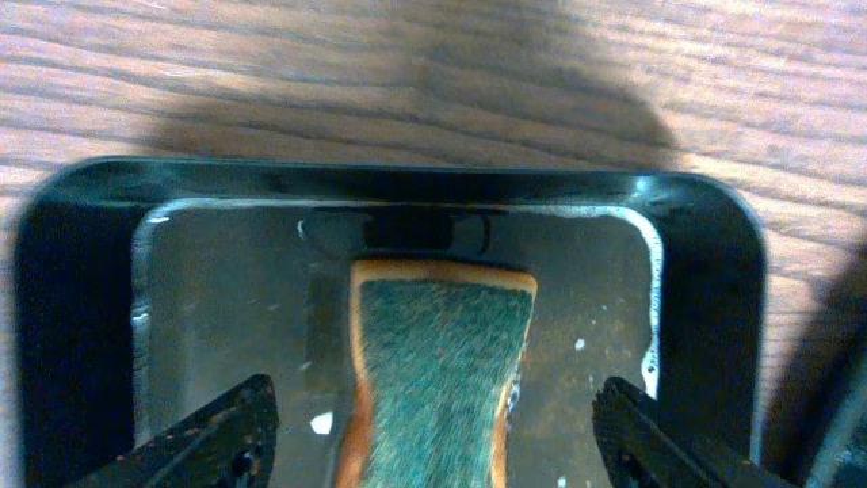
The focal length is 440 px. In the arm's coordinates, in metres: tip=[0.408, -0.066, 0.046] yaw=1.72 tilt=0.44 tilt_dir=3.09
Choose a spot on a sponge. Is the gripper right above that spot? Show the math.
Sponge: pixel (440, 312)
Going straight down, the gripper lands at: (426, 372)
Gap right in the image ≈ 0.003 m
Gap up in the image ≈ 0.016 m
Image right, in the arm's axes = (cos(yaw), sin(yaw)) = (cos(1.72), sin(1.72)) = (-0.149, 0.989)
Image up, in the arm's axes = (-sin(yaw), cos(yaw)) = (-0.989, -0.149)
Move = gap right × image right + gap up × image up = 0.003 × (-0.149, 0.989) + 0.016 × (-0.989, -0.149) = (-0.016, 0.001) m
Target = tip + move = (0.408, -0.066) + (-0.016, 0.001) = (0.392, -0.065) m
Distance to move = √((-0.016)² + 0.001²) = 0.016 m
Lined up (within 0.02 m)? 0.016 < 0.02, so yes
